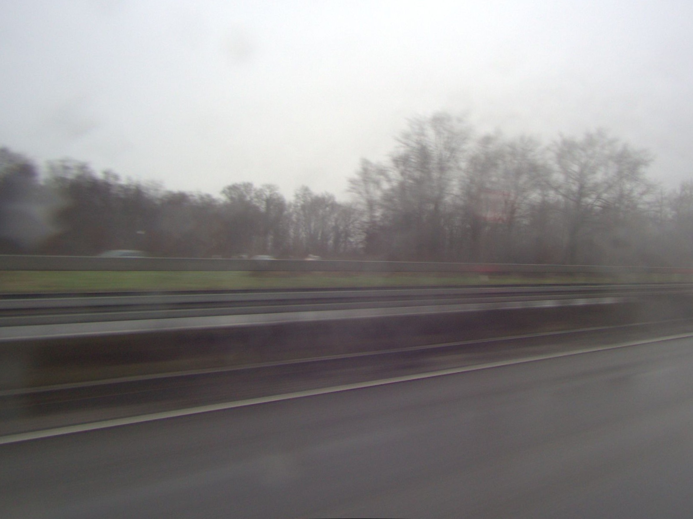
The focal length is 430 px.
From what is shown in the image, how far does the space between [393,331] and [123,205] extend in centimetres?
449

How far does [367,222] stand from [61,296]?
5129 centimetres

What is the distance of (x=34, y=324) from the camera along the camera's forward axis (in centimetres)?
532

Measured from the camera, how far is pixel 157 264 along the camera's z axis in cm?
611

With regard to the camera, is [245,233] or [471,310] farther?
[471,310]

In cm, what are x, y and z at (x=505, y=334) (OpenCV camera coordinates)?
(303, 138, 799)

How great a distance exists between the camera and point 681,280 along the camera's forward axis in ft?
47.0

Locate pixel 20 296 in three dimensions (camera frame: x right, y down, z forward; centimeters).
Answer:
(-433, 47, 581)

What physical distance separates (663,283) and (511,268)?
699 centimetres

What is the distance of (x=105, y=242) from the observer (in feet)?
19.1

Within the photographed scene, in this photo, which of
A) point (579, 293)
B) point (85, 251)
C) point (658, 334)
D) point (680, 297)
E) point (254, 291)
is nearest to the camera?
point (85, 251)

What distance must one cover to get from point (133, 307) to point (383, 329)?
3830mm

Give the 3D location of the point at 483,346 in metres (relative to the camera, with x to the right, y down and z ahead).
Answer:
(2.46, 1.50, 7.56)

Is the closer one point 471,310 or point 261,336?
point 261,336

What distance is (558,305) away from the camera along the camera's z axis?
11.5m

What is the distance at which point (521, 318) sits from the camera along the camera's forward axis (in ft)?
29.0

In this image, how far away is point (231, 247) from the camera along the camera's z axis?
6.50m

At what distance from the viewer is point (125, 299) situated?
228 inches

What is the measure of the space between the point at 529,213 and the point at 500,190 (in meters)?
0.81

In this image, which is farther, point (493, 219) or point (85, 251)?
point (493, 219)

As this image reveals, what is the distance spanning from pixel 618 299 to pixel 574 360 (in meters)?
7.40

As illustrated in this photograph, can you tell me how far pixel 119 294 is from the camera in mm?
6344

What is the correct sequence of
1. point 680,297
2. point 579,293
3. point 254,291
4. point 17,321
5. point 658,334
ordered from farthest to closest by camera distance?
point 680,297
point 579,293
point 658,334
point 254,291
point 17,321
